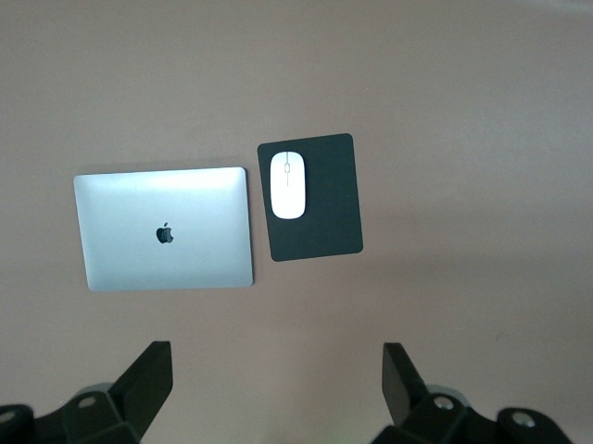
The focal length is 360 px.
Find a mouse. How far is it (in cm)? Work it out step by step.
Location: (287, 166)
Endpoints: (287, 152), (287, 218)
Size in the image = 218 - 152 = 66 px
Actual size ≈ 11.4 cm
Depth = focal length * actual size / size in the image = 360 * 11.4 / 66 = 62.2 cm
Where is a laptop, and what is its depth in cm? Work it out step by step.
Location: (161, 230)
Endpoints: (80, 235), (249, 226)
Size in the image = sqrt((249 - 80)^2 + (235 - 226)^2) = 169 px
Actual size ≈ 30.6 cm
Depth = focal length * actual size / size in the image = 360 * 30.6 / 169 = 65.2 cm
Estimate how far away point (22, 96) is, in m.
0.613
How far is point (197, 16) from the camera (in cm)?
58.8
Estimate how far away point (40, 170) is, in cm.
63.1
